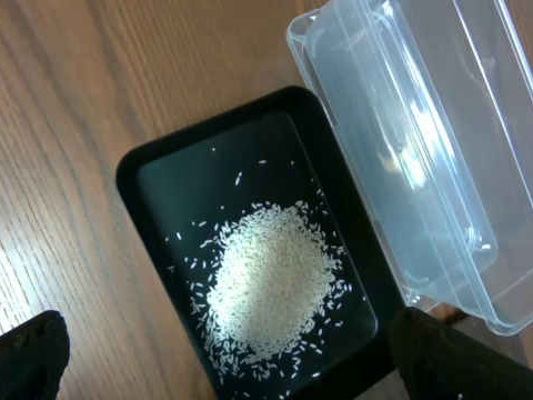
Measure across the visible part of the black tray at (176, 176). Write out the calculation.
Real size ≈ 19.0 cm
Edge pixels: (173, 302), (369, 220)
Apparent size = √((369 - 173)² + (302 - 220)²) = 212 px
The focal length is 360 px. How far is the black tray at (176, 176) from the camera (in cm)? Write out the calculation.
Distance = focal length · real size / apparent size = 360 · 19.0 / 212 = 32.3 cm
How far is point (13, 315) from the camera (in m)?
0.275
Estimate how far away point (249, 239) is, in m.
0.327
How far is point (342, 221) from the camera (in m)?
0.347
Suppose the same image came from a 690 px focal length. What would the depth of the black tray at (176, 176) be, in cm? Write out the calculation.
Distance = focal length · real size / apparent size = 690 · 19.0 / 212 = 61.8 cm
